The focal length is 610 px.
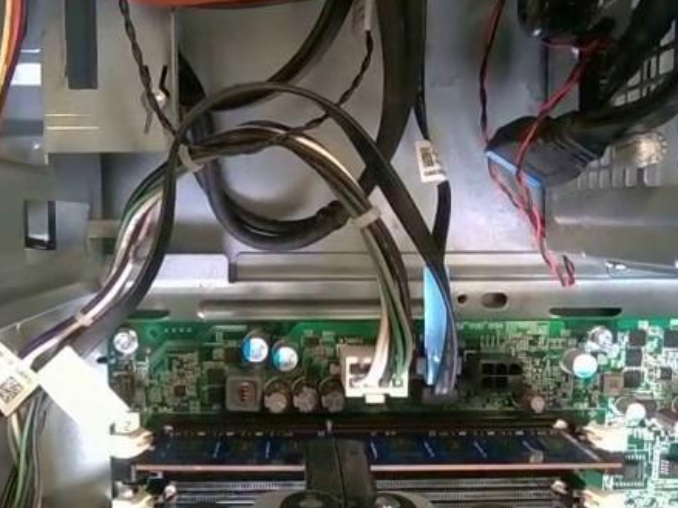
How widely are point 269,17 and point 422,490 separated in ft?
0.524

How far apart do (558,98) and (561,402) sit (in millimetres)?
105

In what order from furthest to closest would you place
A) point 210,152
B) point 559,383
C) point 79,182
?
point 559,383 > point 79,182 > point 210,152

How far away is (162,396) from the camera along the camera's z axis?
19.8 centimetres

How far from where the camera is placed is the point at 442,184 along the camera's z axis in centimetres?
20.6

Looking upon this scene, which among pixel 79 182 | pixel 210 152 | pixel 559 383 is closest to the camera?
pixel 210 152

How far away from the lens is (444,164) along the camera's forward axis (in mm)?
214

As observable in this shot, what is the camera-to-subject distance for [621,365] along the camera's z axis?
21.2cm

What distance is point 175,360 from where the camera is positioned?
0.197 metres

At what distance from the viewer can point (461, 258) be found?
8.55 inches

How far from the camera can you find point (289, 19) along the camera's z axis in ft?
0.669

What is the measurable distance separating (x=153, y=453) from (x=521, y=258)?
0.139 m

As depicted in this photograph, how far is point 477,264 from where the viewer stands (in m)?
0.217

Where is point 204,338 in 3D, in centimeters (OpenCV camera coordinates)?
(-4.4, 2.8, 19.8)

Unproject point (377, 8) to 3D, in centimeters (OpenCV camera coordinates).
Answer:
(0.9, -5.8, 14.6)

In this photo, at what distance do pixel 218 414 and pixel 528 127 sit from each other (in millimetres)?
128

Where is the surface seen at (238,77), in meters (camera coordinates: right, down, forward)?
(-0.034, -0.059, 0.205)

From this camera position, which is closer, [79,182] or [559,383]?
[79,182]

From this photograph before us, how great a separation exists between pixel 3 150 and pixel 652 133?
0.606 feet

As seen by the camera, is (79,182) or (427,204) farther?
(427,204)

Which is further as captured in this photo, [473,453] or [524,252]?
[524,252]

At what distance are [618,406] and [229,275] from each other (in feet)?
0.454

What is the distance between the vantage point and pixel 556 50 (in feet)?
0.694
